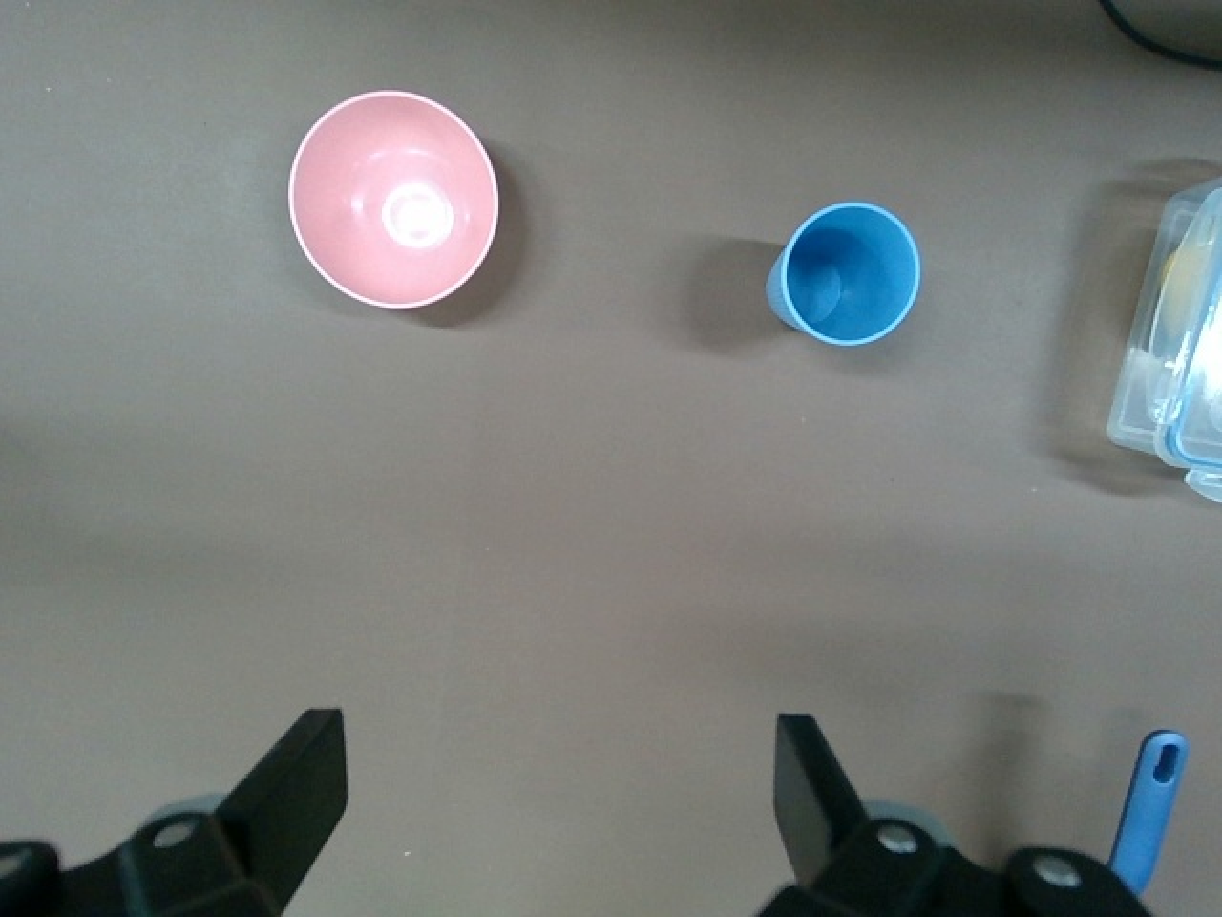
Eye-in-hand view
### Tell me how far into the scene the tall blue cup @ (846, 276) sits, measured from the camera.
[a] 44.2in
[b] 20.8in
[b] 20.8in

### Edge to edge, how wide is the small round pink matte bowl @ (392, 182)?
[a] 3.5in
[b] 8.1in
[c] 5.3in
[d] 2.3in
[c] 5.3in

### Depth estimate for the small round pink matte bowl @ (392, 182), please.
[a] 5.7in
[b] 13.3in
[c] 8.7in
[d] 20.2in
[d] 20.2in

